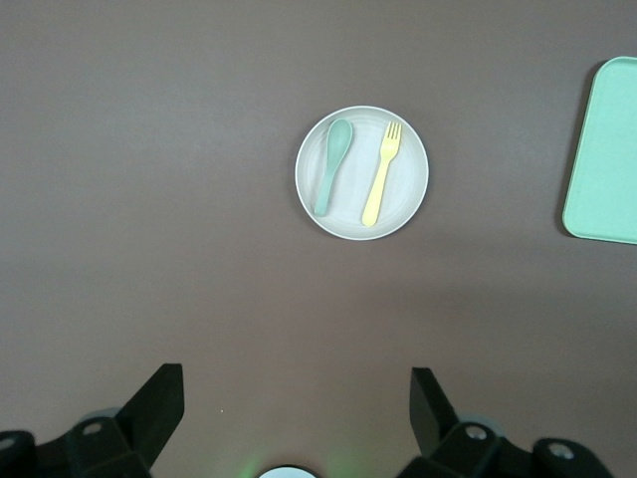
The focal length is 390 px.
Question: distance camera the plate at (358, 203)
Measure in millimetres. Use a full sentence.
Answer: From the viewpoint of this photo, the plate at (358, 203) is 604mm away.

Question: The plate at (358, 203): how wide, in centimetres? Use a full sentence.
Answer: The width of the plate at (358, 203) is 20.3cm.

